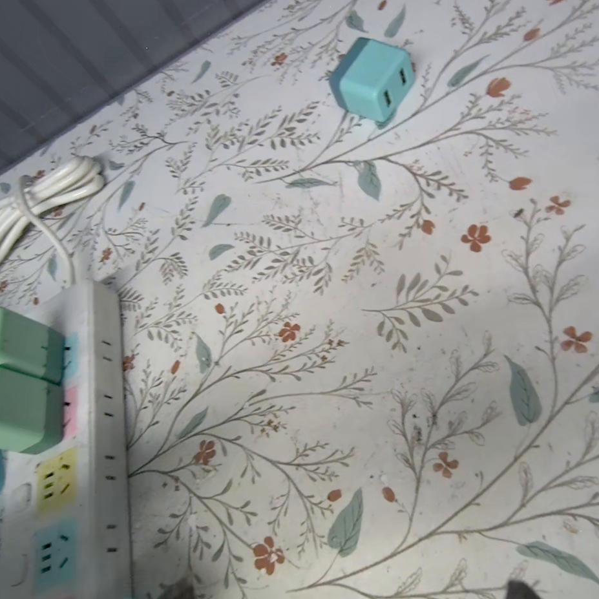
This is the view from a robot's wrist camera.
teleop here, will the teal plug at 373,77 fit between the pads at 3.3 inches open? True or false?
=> True.
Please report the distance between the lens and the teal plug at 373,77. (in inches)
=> I'd estimate 11.6 inches.
